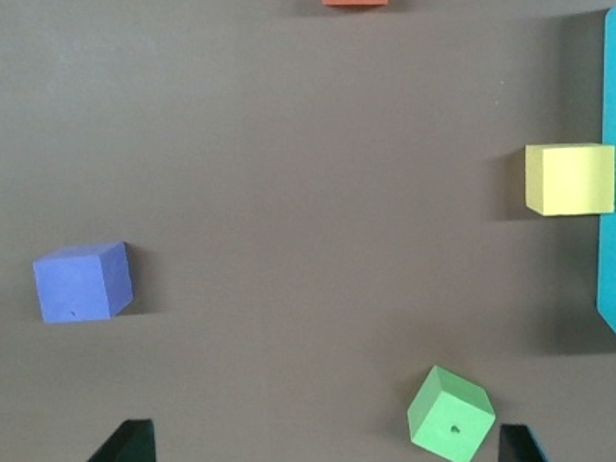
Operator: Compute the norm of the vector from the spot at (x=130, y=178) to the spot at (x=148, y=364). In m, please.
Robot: Roughly 0.193 meters
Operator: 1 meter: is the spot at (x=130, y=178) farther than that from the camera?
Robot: No
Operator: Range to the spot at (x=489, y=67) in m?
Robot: Roughly 0.536 meters
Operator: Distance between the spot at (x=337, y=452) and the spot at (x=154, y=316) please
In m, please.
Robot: Roughly 0.240 meters
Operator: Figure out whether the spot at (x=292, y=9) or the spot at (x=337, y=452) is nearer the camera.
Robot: The spot at (x=292, y=9)
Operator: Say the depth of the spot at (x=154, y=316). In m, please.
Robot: Roughly 0.616 meters
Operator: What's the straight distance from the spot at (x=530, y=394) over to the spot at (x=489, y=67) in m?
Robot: Roughly 0.339 meters
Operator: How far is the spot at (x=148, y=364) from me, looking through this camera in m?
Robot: Roughly 0.627 meters
